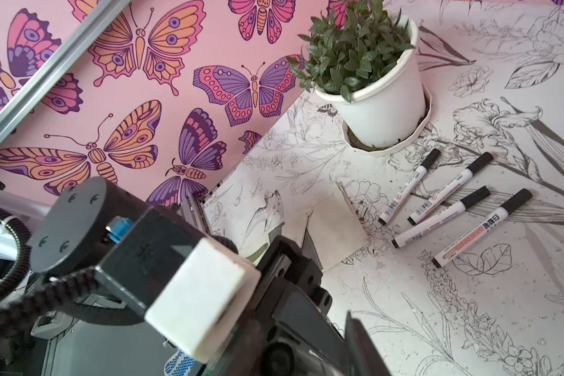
In this gripper-camera shot, is the plant pot at column 383, row 112 positioned more than 800 mm from the fingertips, measured point to point? (Y/N)
=> N
quick one: does the black pen cap at column 484, row 158 move right or left to get to the plant pot at column 383, row 112?
=> left
moving the gripper 200 mm forward: do the fingertips end up past the black pen cap at column 484, row 158? (Y/N)
=> N
